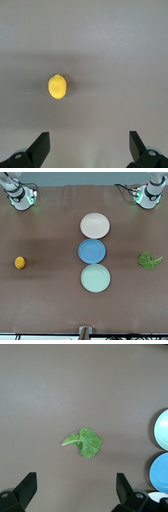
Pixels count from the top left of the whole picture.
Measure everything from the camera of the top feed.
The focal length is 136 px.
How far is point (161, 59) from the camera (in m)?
0.51
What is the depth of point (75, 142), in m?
0.59
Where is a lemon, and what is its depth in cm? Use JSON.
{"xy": [57, 86], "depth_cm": 46.3}
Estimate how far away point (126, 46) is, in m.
0.49
